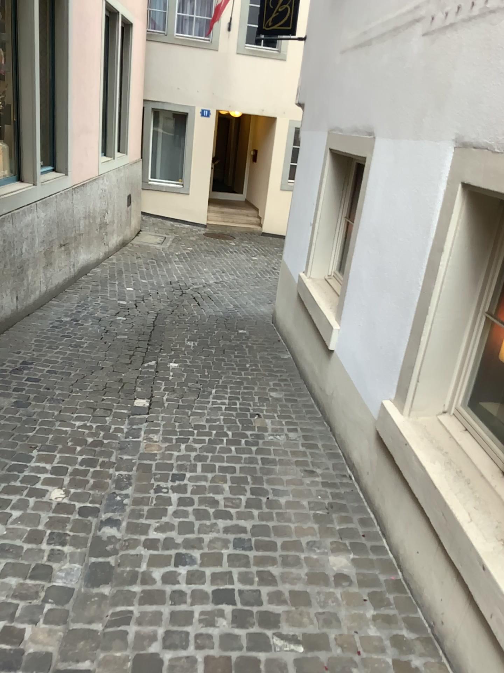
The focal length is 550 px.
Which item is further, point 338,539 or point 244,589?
point 338,539

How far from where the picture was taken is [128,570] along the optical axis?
2.21m

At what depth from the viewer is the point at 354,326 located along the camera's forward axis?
331cm

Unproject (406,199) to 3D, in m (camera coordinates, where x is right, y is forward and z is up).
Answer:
(0.75, 2.67, 0.62)

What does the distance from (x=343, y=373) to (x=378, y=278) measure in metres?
0.71

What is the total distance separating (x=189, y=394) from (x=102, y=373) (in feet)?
2.41

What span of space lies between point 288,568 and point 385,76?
102 inches

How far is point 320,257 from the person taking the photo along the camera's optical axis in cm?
489

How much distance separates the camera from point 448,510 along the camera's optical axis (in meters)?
1.92

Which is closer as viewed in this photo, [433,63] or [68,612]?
[68,612]

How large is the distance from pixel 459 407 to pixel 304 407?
159 centimetres

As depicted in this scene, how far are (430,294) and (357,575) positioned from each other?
1.21 meters

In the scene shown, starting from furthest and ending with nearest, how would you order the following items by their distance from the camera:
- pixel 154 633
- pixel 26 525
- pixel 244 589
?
pixel 26 525 > pixel 244 589 > pixel 154 633

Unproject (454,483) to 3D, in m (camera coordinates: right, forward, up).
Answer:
(0.75, 2.06, -0.57)

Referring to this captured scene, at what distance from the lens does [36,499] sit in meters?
2.58

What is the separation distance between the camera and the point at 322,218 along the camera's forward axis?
481cm

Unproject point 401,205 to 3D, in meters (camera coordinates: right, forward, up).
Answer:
(0.74, 2.74, 0.61)

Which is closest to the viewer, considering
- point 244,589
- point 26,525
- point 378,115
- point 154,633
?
point 154,633

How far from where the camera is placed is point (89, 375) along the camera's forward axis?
4.15 m

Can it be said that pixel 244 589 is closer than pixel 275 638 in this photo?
No

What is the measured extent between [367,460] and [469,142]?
62.1 inches

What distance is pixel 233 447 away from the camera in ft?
10.8

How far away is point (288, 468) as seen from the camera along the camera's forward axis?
3.09m
